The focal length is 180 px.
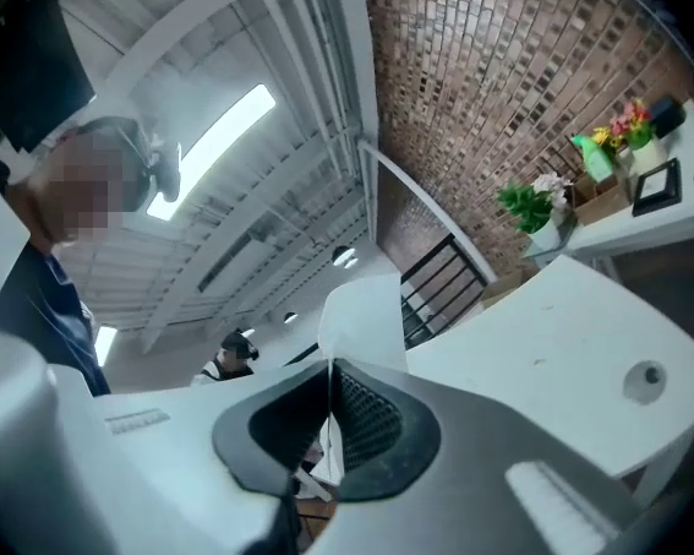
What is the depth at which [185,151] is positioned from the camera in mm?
1034

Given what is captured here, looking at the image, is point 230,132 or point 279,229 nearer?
point 230,132

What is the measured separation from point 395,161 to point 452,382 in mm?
2250

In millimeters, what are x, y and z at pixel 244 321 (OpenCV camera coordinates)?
(-2911, 1295, 4741)

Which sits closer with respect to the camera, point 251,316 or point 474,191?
point 474,191

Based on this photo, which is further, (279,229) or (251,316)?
(251,316)

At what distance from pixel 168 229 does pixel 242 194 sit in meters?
0.994

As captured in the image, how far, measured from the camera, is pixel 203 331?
12.124 ft

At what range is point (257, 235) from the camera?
97.06 inches

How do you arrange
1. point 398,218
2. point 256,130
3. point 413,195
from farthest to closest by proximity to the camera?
point 398,218 > point 413,195 > point 256,130

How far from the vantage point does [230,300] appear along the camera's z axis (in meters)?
3.704

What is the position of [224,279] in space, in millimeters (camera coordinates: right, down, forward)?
(-1924, 59, 2549)

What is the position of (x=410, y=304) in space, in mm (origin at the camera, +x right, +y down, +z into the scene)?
(2369, 1011, 6692)

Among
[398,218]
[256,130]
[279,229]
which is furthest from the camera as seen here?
[398,218]

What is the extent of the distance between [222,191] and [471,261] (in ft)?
9.729

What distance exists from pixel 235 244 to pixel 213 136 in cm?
175.9

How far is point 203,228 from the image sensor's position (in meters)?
1.895

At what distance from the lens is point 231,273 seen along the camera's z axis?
2.566 m

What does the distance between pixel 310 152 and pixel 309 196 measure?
830 millimetres

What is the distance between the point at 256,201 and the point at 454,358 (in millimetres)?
2332

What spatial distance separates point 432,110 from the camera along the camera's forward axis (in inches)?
38.86

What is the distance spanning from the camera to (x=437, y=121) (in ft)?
3.424

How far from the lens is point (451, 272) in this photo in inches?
115.95
